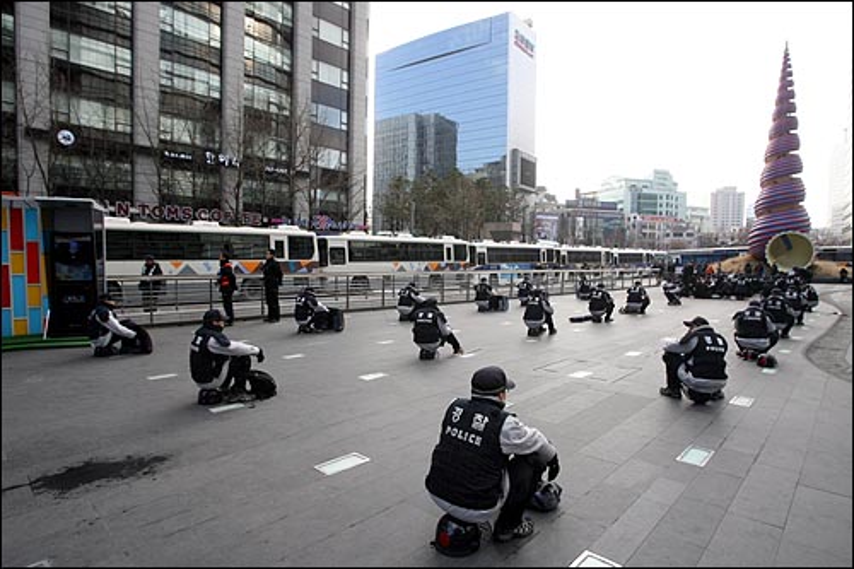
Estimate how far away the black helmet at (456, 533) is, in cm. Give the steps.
Opposite edges: (435, 530), (480, 546)
Actual size ≈ 27.6 cm
Apparent size = √((480 - 435)² + (546 - 530)²) = 48 px
Focal length ≈ 500 px
Distance = focal length × actual size / apparent size = 500 × 27.6 / 48 = 287.5 cm
